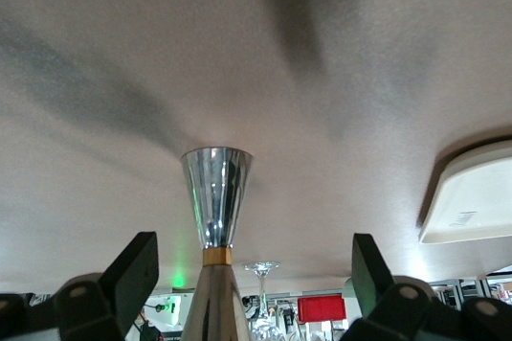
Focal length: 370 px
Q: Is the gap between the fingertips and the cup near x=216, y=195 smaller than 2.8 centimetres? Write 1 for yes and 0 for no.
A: 0
